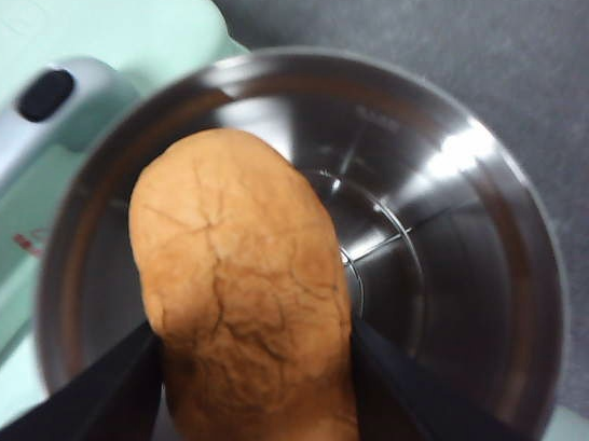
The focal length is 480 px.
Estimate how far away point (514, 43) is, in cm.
31.7
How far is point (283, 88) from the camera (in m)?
0.17
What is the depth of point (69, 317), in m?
0.15
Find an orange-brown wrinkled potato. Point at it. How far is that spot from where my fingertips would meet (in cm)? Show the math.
Where the fingertips would meet: at (256, 331), depth ≈ 12.3 cm
Orange-brown wrinkled potato: at (244, 303), depth ≈ 10.3 cm
Forward = object depth − fingertip depth = 10.3 − 12.3 = -2.0 cm
Right of the fingertips ≈ -0.3 cm
Down from the fingertips ≈ -1.1 cm
Straight-line distance = √(forward² + right² + down²) = √((-2.0)² + (-0.3)² + (-1.1)²) = 2.3 cm
